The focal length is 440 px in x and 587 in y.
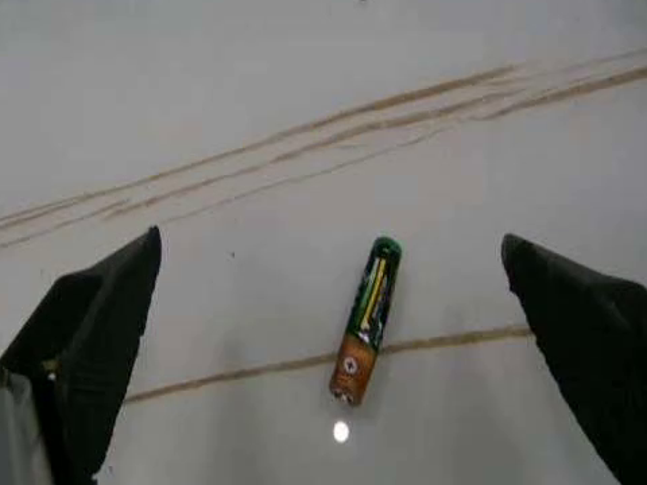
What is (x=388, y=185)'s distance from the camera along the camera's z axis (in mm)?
171

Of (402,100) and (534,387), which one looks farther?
(402,100)

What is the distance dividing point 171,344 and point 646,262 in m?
0.16

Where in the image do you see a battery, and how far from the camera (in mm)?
(368, 317), 137 mm

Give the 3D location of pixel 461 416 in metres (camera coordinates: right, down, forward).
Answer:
(0.040, 0.038, 0.129)

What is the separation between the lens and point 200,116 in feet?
0.66

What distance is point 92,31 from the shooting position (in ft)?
0.81

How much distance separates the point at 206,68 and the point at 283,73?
4.2 cm

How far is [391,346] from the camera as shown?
141 millimetres

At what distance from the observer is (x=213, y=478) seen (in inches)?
4.94

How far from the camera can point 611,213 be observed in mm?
157

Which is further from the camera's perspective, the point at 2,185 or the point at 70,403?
the point at 2,185

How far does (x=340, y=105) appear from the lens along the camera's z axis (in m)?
0.20

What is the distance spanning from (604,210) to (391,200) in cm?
7.2

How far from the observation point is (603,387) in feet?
0.30

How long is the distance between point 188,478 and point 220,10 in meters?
0.19

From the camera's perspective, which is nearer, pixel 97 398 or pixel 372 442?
pixel 97 398

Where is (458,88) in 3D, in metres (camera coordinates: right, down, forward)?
(0.058, -0.050, 0.193)
